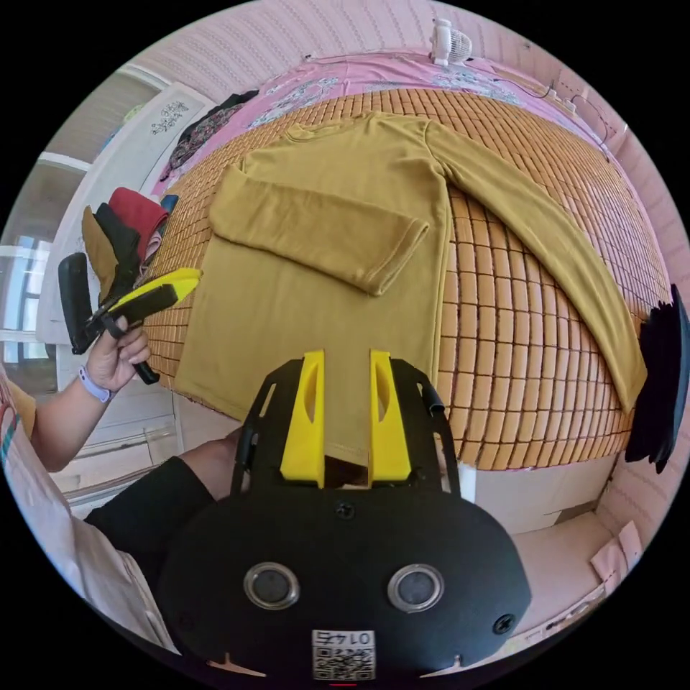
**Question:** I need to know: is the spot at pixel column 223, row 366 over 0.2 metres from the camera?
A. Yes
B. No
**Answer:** A.

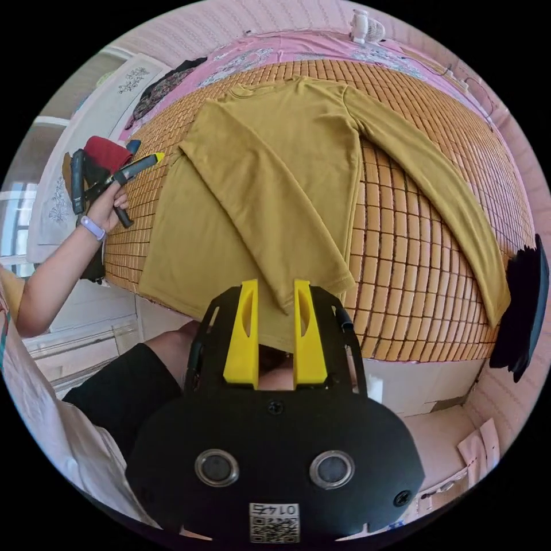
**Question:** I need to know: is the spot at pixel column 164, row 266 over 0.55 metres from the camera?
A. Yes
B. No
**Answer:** B.

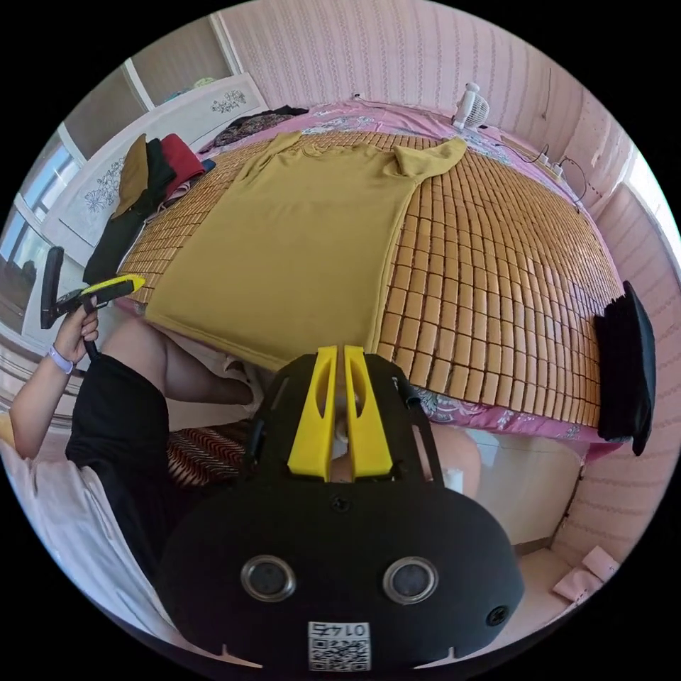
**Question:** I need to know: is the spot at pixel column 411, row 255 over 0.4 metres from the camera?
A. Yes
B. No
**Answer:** B.

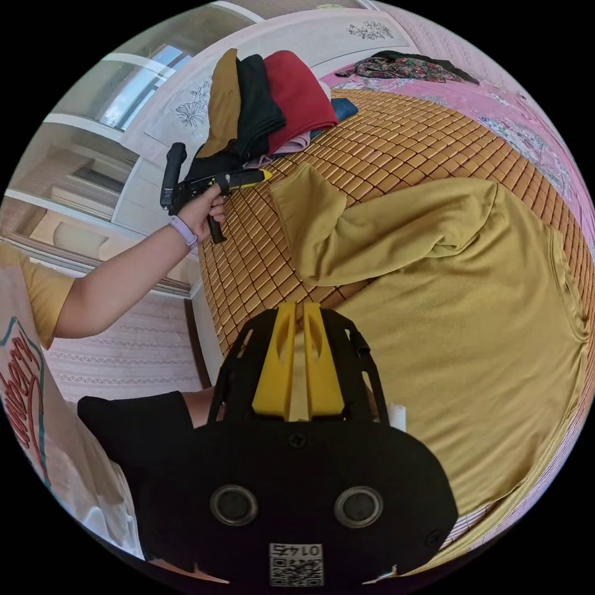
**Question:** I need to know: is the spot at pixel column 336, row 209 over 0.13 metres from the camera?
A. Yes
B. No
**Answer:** A.

